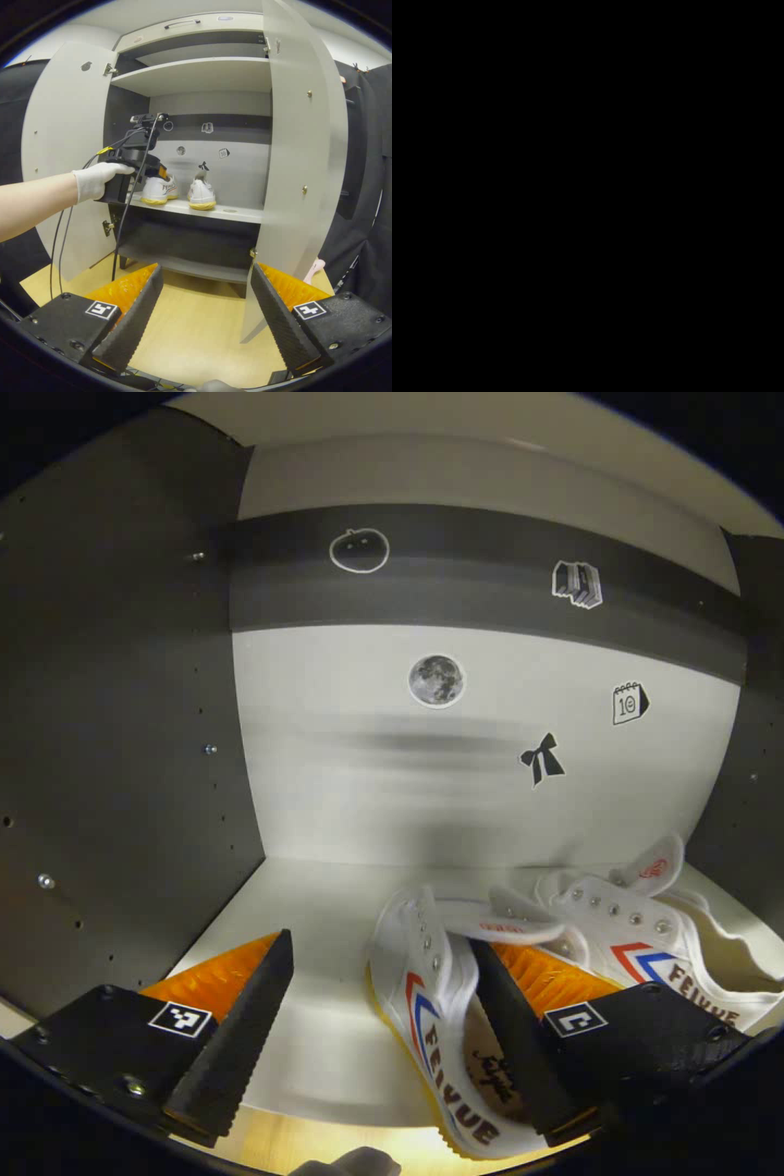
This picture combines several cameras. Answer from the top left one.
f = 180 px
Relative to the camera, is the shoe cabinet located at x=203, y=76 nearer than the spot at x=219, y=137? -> yes
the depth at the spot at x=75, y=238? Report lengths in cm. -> 38.1 cm
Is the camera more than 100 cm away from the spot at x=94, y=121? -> no
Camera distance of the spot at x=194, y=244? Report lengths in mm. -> 601 mm
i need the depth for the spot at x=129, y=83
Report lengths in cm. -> 44.0 cm
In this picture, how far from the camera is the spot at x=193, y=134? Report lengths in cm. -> 64.2 cm
